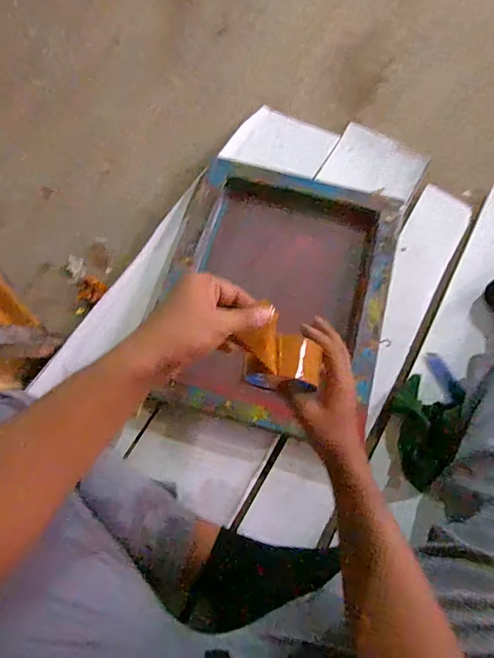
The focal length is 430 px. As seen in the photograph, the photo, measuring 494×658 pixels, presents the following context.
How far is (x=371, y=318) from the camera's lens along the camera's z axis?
2.334 ft

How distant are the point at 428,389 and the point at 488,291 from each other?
21.0 cm

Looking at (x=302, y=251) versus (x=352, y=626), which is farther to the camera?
(x=302, y=251)

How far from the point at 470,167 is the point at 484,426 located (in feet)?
2.291

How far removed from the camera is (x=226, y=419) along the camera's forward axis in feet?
2.213

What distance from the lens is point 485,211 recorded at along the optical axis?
833mm

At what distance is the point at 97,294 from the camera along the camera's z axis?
76.6 cm

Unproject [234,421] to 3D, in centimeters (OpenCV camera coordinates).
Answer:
(-1.9, 14.4, 67.5)

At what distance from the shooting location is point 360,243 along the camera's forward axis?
0.771 meters

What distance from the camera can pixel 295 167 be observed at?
0.843 metres

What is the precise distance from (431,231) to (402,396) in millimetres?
327

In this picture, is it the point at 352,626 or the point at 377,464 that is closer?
the point at 352,626

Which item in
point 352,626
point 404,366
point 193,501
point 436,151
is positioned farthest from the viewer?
point 436,151

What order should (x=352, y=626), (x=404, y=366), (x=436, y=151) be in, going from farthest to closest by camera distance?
(x=436, y=151), (x=404, y=366), (x=352, y=626)

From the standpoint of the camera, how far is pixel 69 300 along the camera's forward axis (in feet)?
2.486

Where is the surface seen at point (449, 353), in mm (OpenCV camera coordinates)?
(339, 41, 724)

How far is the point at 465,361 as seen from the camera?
70.6cm

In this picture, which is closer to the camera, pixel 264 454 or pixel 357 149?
pixel 264 454

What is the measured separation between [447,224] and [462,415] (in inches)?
14.64

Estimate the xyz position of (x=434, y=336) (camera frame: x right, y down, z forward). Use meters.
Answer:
(0.325, 0.013, 0.751)

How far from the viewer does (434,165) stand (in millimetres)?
1073

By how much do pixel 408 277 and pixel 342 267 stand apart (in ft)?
0.404

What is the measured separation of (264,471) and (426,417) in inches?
10.49
